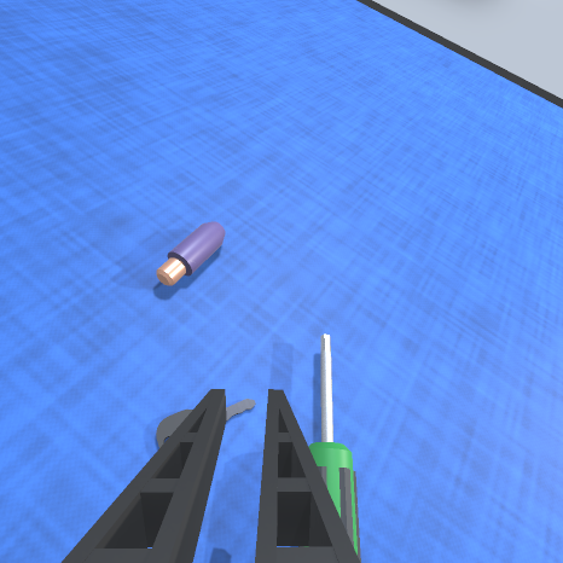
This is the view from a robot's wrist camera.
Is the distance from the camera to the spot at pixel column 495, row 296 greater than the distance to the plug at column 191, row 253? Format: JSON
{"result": true}
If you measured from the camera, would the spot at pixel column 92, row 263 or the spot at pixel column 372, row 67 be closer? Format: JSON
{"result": "spot at pixel column 92, row 263"}
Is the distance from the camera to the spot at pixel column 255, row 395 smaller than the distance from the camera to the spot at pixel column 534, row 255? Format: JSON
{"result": true}
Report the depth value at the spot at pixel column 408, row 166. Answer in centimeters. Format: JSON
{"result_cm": 32.6}
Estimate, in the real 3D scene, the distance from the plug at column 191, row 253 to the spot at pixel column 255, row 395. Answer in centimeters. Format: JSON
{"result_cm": 8.6}
